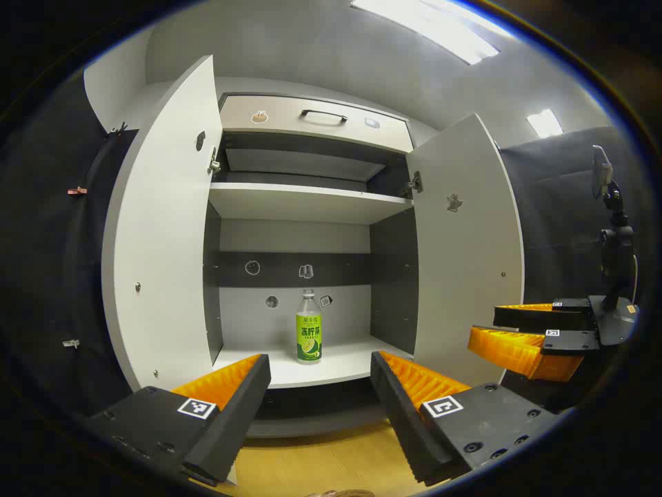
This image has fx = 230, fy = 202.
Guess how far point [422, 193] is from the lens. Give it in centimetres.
48.1

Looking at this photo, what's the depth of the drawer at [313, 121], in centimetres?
45.5

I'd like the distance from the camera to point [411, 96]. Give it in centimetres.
124.5

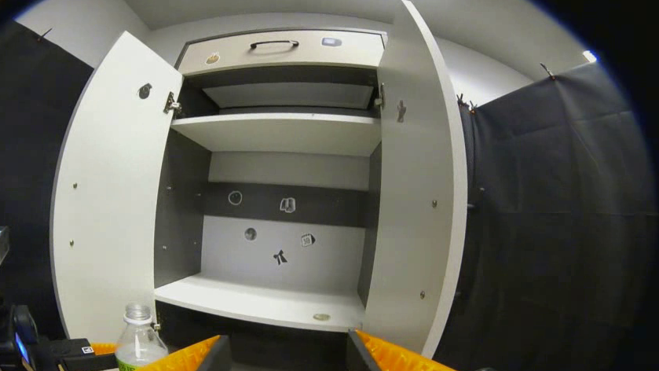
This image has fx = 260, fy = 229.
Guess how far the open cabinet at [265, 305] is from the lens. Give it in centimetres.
46.2

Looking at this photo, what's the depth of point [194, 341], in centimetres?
49.8

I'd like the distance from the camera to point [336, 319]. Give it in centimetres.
42.6

